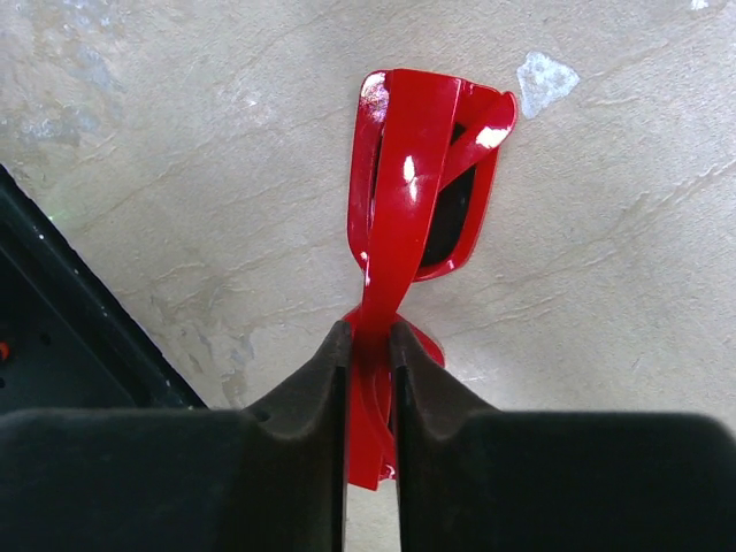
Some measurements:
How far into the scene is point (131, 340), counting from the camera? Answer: 19.2 centimeters
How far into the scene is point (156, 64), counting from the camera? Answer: 15.6 centimeters
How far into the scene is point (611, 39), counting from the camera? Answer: 12.6 centimeters
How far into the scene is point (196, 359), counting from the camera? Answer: 19.2 centimeters
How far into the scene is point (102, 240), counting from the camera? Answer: 18.3 centimeters
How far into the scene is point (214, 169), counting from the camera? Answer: 16.3 centimeters
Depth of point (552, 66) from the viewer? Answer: 13.1 centimeters
